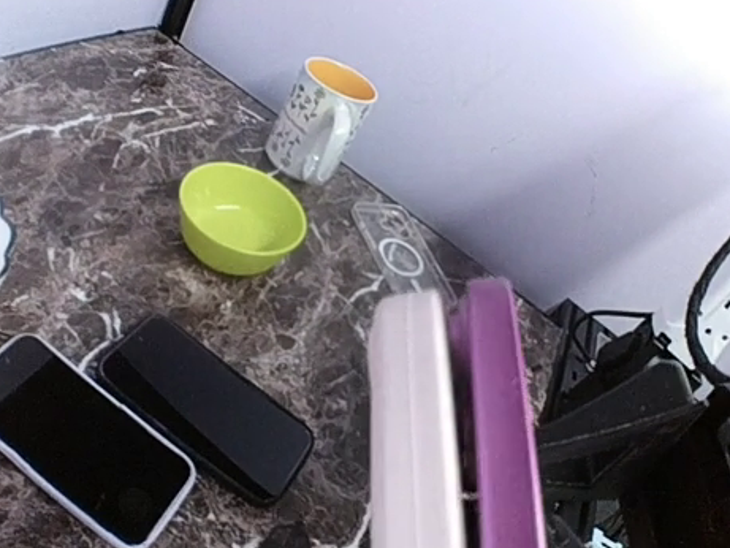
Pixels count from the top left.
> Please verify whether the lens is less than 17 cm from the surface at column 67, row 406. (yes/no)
no
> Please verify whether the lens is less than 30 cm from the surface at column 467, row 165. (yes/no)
no
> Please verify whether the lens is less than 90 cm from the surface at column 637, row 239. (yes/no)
yes
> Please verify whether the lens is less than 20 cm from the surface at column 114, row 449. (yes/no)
no
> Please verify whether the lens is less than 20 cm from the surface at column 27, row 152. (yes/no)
no
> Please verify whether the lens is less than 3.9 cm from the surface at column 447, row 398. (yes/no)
no
